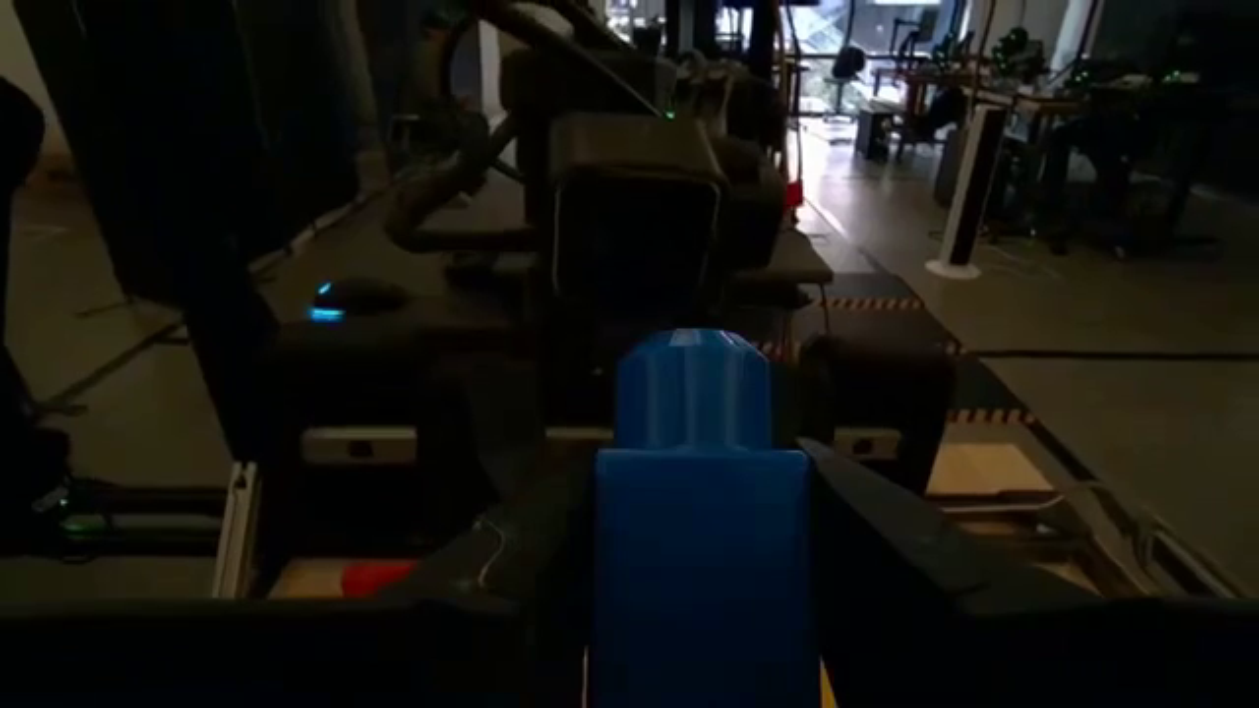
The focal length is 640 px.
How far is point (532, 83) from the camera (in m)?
0.211
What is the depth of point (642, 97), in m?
0.209
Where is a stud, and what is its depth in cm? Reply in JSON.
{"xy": [687, 394], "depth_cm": 9.2}
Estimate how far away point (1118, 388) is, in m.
2.598
